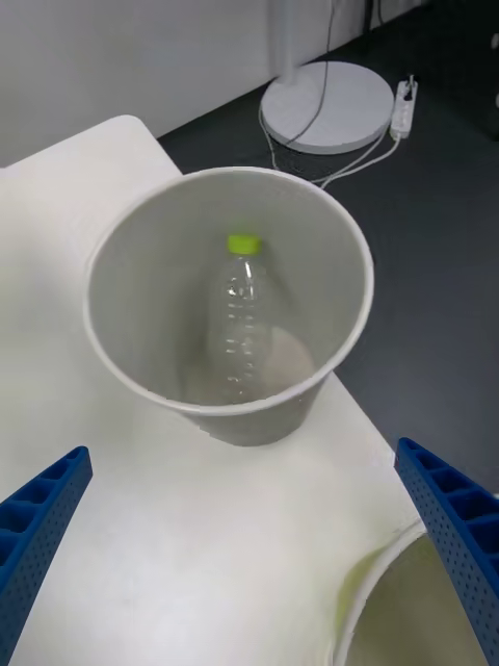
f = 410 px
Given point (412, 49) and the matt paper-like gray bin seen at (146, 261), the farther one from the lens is point (412, 49).
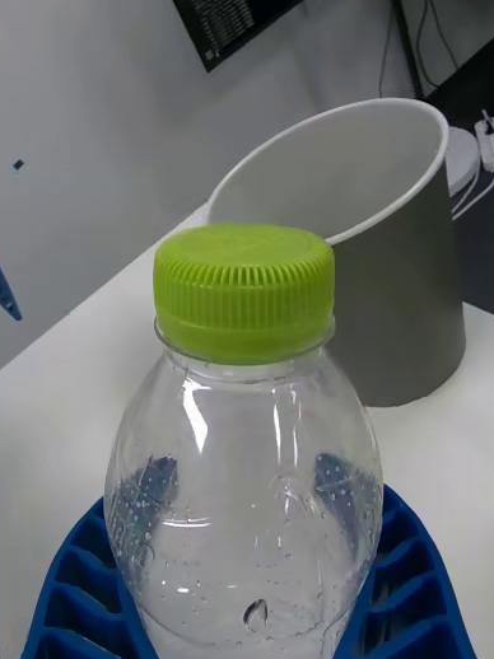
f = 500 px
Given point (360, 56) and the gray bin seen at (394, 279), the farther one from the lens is point (360, 56).
